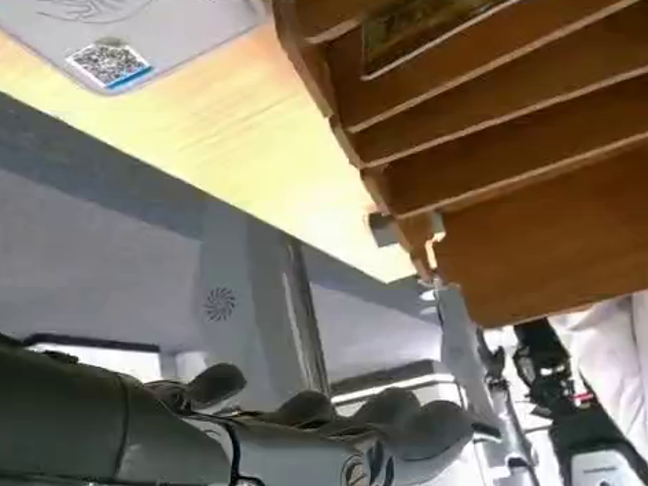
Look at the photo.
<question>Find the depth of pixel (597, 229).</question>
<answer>0.272m</answer>
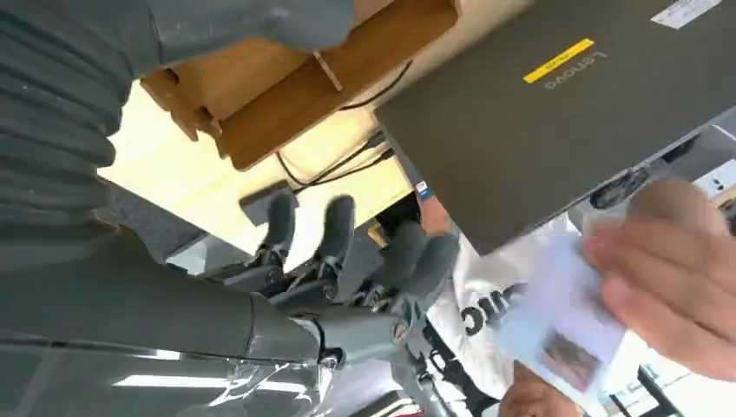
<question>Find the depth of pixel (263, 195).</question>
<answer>0.495m</answer>
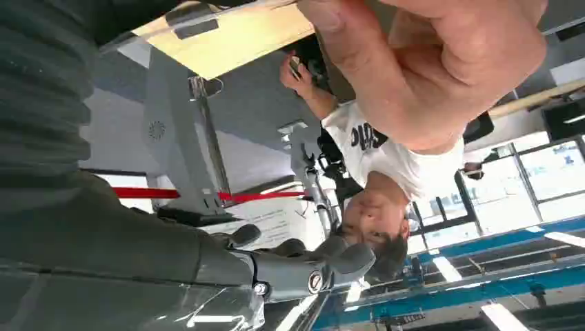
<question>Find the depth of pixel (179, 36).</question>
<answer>0.474m</answer>
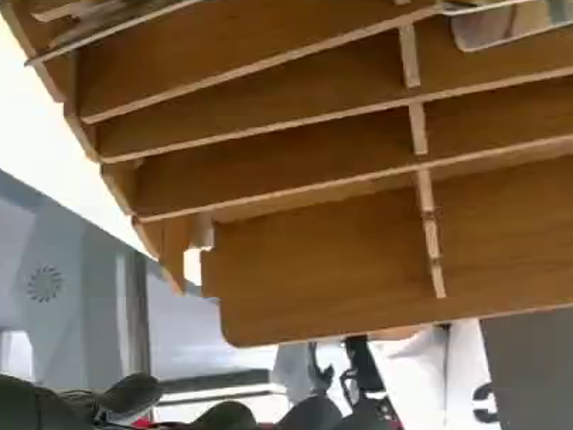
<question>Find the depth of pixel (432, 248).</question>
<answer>0.238m</answer>
